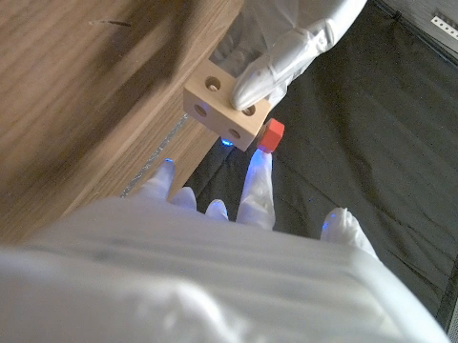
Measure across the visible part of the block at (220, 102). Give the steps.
Real span ≈ 6.2 cm
Opposite edges: (188, 80), (259, 129)
Span in pixels = √((259 - 188)² + (129 - 80)²) = 86 px
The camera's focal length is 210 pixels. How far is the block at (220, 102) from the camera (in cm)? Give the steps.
Depth = focal length · real span / span in pixels = 210 · 6.2 / 86 = 15.1 cm
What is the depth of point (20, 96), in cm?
13.9
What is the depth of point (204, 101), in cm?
15.7
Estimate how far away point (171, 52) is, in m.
0.244
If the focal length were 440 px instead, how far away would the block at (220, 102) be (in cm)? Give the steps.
Depth = focal length · real span / span in pixels = 440 · 6.2 / 86 = 31.7 cm
